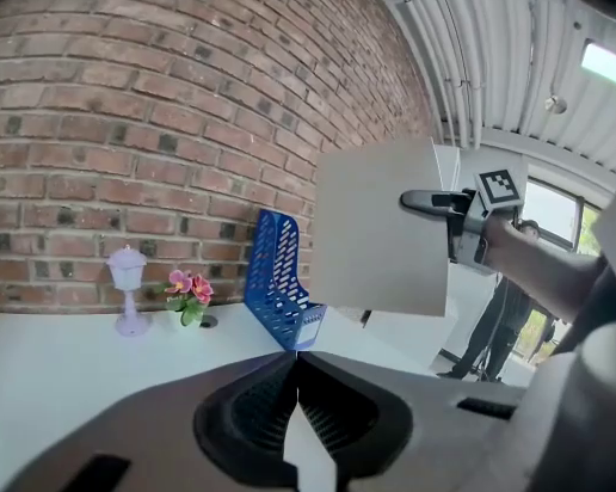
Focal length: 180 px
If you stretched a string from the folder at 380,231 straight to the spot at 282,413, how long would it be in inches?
Just about 11.6 inches.
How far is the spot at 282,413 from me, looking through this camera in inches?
It's 2.8 inches away.
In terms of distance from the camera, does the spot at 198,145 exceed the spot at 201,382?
yes
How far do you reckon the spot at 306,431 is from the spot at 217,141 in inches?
Somewhere around 24.0 inches.
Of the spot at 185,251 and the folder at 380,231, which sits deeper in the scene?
It's the spot at 185,251.
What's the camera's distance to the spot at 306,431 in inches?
Looks like 8.0 inches.
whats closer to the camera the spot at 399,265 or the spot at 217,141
The spot at 399,265 is the nearer one.
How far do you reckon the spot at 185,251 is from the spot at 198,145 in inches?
Estimated: 9.9 inches.
